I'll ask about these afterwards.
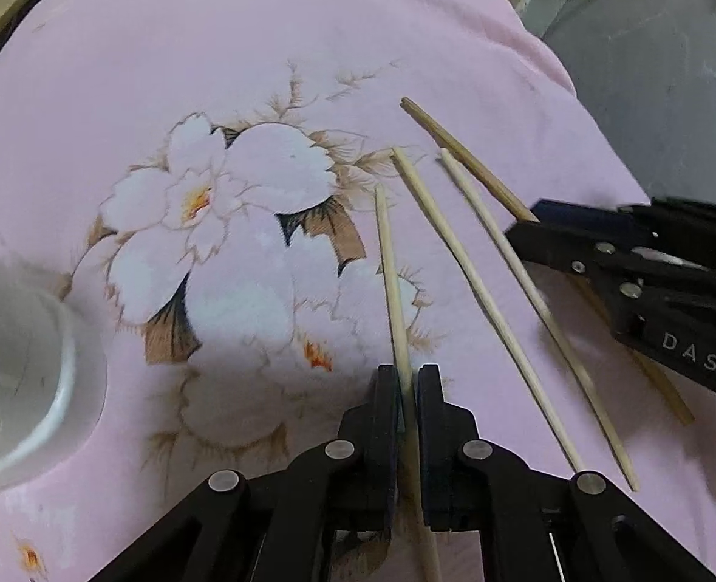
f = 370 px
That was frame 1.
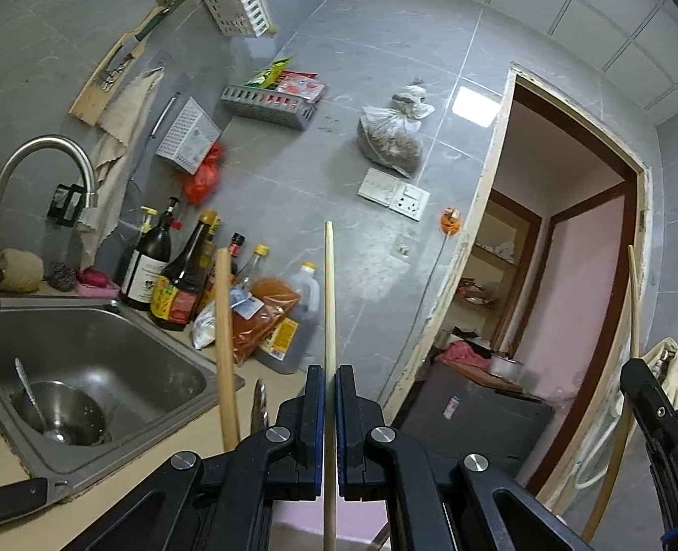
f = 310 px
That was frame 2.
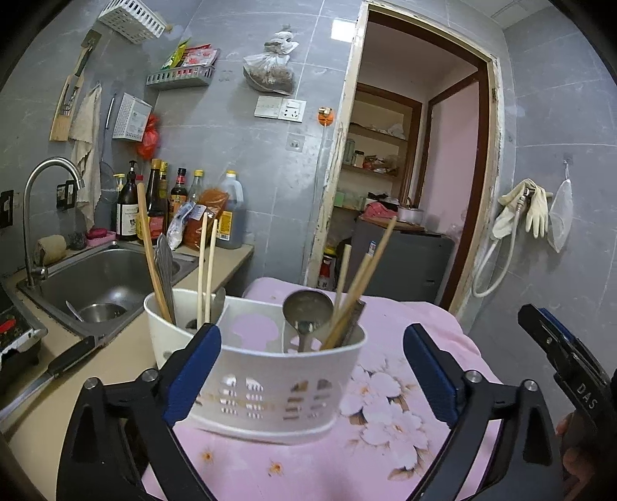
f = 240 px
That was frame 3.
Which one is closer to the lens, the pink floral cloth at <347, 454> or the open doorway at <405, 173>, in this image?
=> The pink floral cloth
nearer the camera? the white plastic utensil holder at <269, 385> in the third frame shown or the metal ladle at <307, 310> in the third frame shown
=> The white plastic utensil holder
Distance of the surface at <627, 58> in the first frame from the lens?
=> 52.2 cm
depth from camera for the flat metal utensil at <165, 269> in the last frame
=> 18.5 cm
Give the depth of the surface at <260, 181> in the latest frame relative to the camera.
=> 77.4 cm
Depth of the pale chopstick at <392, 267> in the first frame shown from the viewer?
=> 14.4 cm
